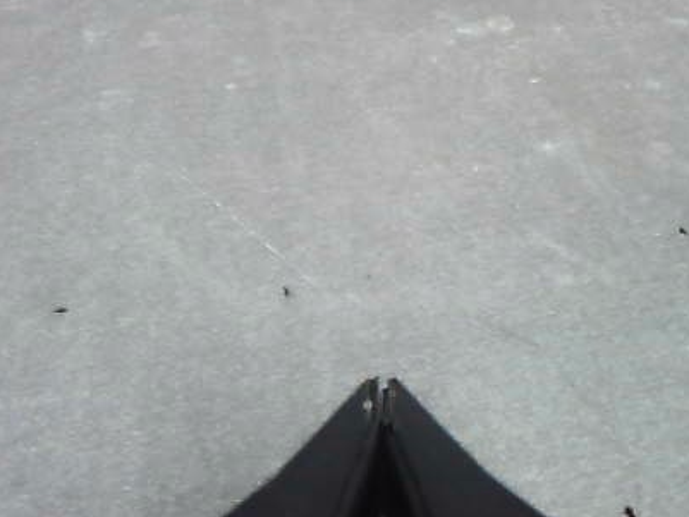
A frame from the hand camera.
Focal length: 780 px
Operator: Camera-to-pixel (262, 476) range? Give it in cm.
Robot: It's 21.4 centimeters away.
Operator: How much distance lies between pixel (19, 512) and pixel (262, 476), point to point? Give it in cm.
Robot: Looks like 6.3 centimeters.
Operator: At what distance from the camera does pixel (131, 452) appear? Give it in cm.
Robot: Depth: 22.2 centimeters.
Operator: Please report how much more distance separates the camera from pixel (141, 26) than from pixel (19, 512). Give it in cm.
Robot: 20.1 centimeters more distance.
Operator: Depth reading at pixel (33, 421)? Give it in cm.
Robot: 23.0 centimeters, roughly.
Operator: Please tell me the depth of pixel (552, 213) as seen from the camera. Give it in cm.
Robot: 29.3 centimeters or so.
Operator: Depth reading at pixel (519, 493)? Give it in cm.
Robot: Approximately 20.8 centimeters.
